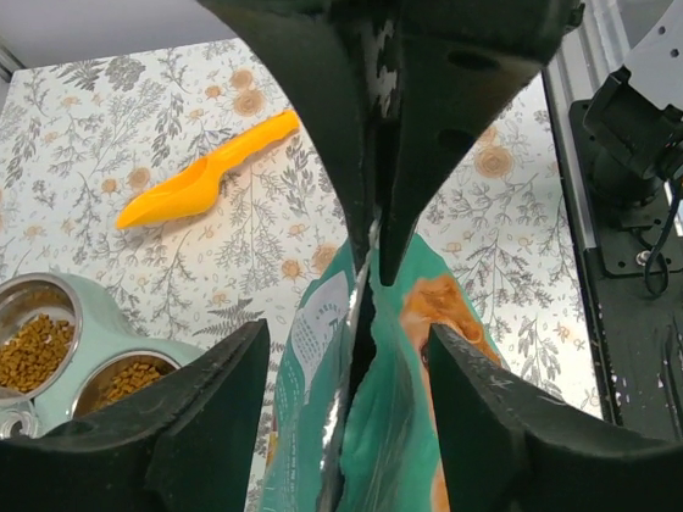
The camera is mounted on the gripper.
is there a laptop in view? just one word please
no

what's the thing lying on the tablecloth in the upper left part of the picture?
it's an orange plastic scoop.

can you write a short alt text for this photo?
a dark gripper over an open teal bag on a floral tablecloth, with two bowls of kibble off to the left.

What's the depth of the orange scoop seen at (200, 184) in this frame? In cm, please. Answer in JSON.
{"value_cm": 57.1}

